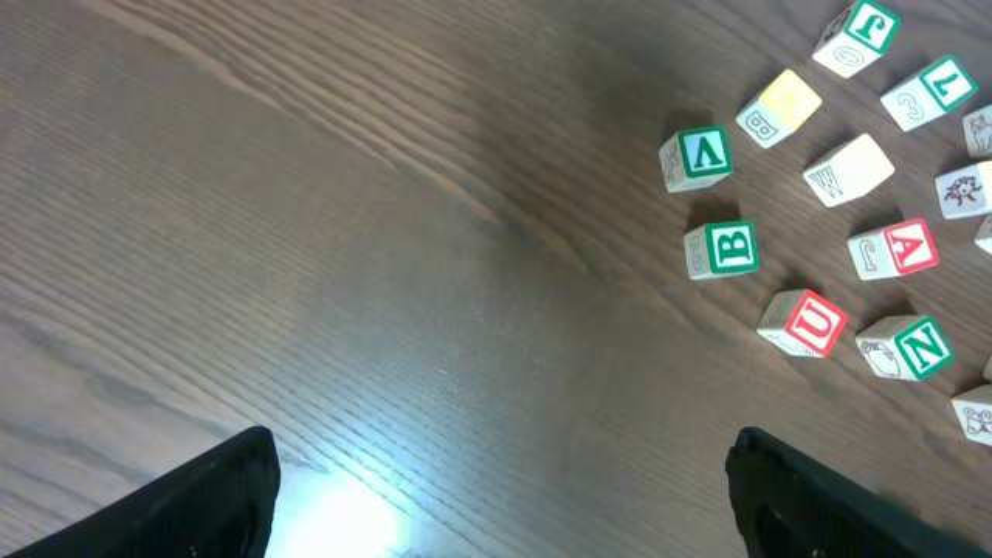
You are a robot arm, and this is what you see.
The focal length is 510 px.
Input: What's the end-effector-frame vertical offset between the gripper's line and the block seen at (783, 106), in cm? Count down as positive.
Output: -3.3
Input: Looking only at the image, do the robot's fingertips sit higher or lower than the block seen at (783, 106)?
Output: lower
